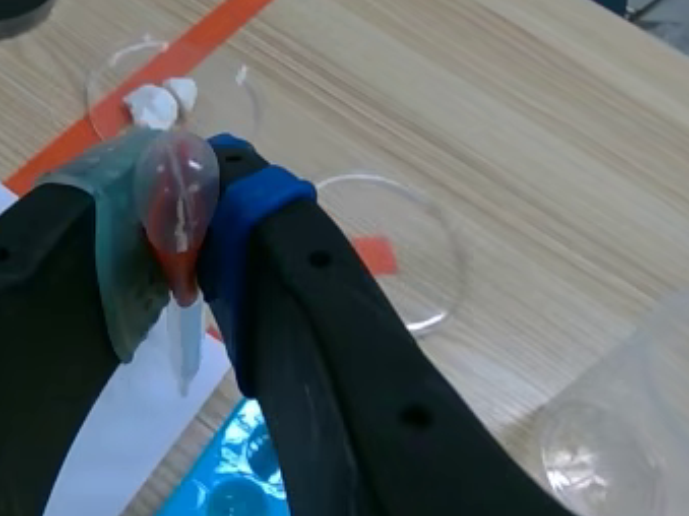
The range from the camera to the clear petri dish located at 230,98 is 430 mm.
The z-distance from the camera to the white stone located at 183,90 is 411 mm.
